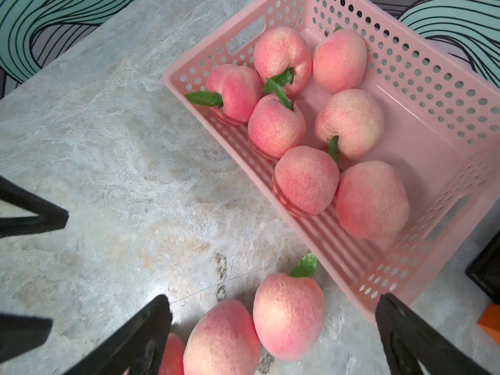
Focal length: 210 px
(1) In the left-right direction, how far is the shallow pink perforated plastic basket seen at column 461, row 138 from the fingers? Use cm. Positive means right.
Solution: 25.0
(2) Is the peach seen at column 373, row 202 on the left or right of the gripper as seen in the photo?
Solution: right
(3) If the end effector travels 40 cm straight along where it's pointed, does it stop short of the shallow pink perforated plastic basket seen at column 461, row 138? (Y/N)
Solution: N.
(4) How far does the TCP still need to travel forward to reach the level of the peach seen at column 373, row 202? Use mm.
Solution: 119
